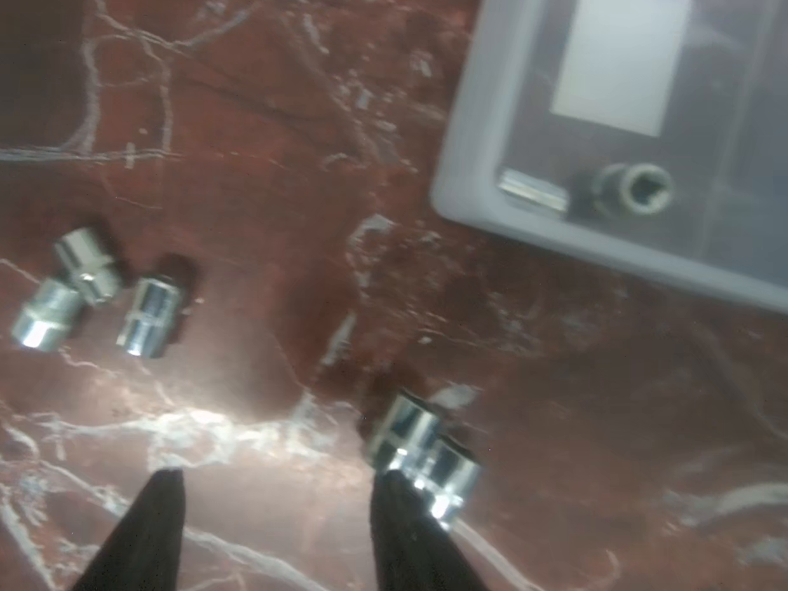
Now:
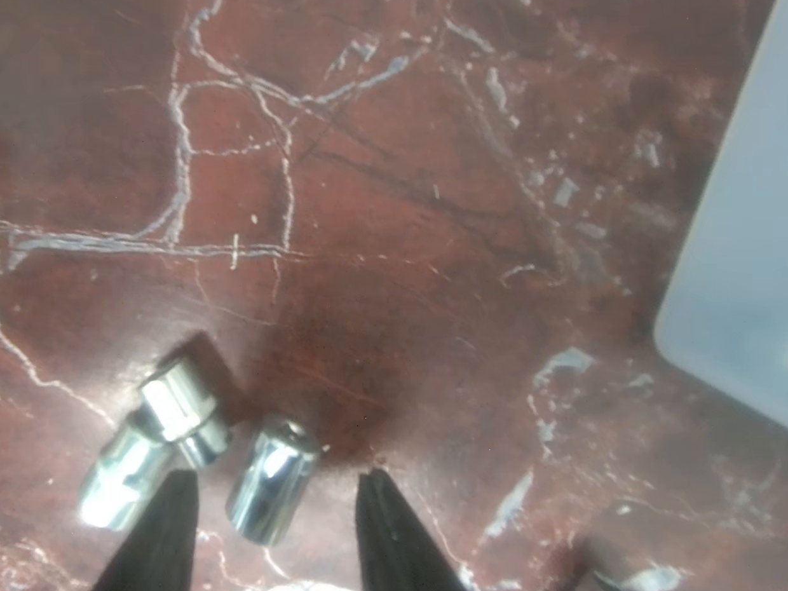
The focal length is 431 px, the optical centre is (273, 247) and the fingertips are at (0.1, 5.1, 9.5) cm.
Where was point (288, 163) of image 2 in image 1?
[166, 89]
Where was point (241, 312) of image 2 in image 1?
[135, 200]
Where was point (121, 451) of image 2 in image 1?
[43, 295]
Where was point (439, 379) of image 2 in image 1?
[280, 243]
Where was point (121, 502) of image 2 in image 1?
[43, 330]
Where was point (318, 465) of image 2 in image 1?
[194, 313]
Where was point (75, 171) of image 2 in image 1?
[18, 104]
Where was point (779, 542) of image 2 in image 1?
[546, 360]
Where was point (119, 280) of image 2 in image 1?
[49, 181]
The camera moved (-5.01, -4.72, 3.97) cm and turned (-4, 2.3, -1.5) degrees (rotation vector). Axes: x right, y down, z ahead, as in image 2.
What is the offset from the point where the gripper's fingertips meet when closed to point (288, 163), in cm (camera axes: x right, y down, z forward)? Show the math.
Match in image 1: (166, 89)
Lens distortion: small
Corrected for the turn = (166, 89) rotated by (4, -2.3, 1.5) degrees = (149, 49)
Shift in x = 149 − 288 = -139 px
Pixels from centre = 149 − 273 = -124 px
Depth = (focal length × move right − pixels from centre × move ahead) ÷ shift = (431 × (-5.01) − (-124) × 3.97) ÷ (-139) = (-2159.31 − (-492.28)) ÷ (-139) = -1667.03 ÷ (-139) = 12.0 cm
Right of the camera = (x − centre x) × depth ÷ focal length = (288 − 273) × 12.0 ÷ 431 = 0.4 cm
Down from the camera = (y − centre y) × depth ÷ focal length = (163 − 247) × 12.0 ÷ 431 = -2.3 cm
Offset = (right, down, depth) − fingertips = (0.4, -2.3, 12.0) − (0.1, 5.1, 9.5) = (0.3, -7.4, 2.5) cm
Between the fingers? no
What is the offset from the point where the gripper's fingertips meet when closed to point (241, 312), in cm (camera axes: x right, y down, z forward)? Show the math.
Match in image 1: (135, 200)
Lens distortion: small
Corrected for the turn = (135, 200) rotated by (4, -2.3, 1.5) degrees = (116, 164)
Shift in y = 164 − 312 = -148 px
Pixels from centre = 164 − 247 = -83 px
Depth = (focal length × move down − pixels from centre × move ahead) ÷ shift = (431 × (-4.72) − (-83) × 3.97) ÷ (-148) = (-2034.32 − (-329.51)) ÷ (-148) = -1704.81 ÷ (-148) = 11.5 cm
Right of the camera = (x − centre x) × depth ÷ focal length = (241 − 273) × 11.5 ÷ 431 = -0.9 cm
Down from the camera = (y − centre y) × depth ÷ focal length = (312 − 247) × 11.5 ÷ 431 = 1.7 cm
Offset = (right, down, depth) − fingertips = (-0.9, 1.7, 11.5) − (0.1, 5.1, 9.5) = (-1.0, -3.4, 2.0) cm
Between the fingers? no
